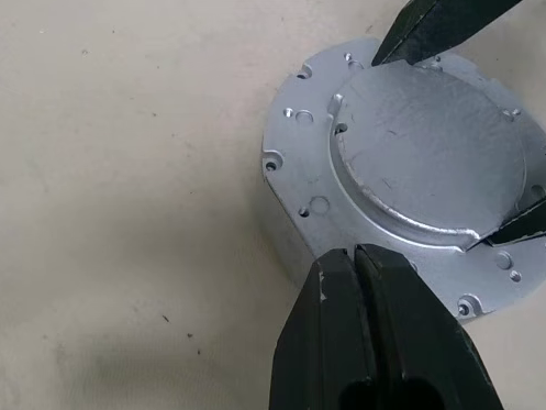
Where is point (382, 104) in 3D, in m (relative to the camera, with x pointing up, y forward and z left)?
(0.030, 0.128, -0.033)

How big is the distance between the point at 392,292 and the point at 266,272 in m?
0.06

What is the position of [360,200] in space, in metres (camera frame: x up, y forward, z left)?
(0.001, 0.111, -0.023)

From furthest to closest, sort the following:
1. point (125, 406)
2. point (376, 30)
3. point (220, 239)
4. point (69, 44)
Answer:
point (376, 30) → point (69, 44) → point (220, 239) → point (125, 406)

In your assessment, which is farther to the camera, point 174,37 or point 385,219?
point 174,37

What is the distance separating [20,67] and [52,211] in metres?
0.06

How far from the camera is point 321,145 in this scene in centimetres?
11.8

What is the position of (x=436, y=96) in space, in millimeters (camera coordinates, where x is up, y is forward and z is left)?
(33, 130, -50)

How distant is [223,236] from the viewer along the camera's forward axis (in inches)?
5.23

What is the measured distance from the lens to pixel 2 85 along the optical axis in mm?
145

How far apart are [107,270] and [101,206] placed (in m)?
0.02

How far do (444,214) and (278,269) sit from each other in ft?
0.17

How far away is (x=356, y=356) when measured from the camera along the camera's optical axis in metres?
0.06

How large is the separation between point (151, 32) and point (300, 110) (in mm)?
77

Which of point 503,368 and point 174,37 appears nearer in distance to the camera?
point 503,368

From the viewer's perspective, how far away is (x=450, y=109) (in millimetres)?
128

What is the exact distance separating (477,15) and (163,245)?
0.11m

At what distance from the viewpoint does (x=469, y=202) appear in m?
0.12

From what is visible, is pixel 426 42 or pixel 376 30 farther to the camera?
pixel 376 30

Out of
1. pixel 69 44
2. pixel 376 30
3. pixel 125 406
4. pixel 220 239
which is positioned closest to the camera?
pixel 125 406

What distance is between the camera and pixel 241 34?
0.17 meters

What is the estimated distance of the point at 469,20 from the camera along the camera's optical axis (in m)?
0.12

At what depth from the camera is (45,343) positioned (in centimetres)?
11.2
